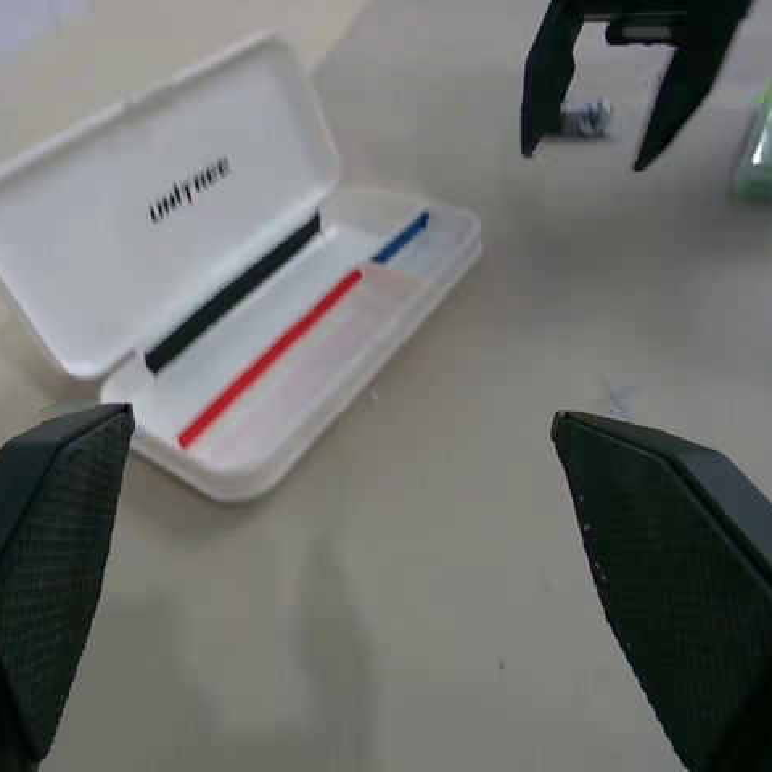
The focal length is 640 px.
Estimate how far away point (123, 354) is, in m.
0.261
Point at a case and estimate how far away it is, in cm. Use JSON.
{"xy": [177, 245], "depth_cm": 26.8}
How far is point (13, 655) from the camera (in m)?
0.062
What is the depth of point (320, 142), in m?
0.311
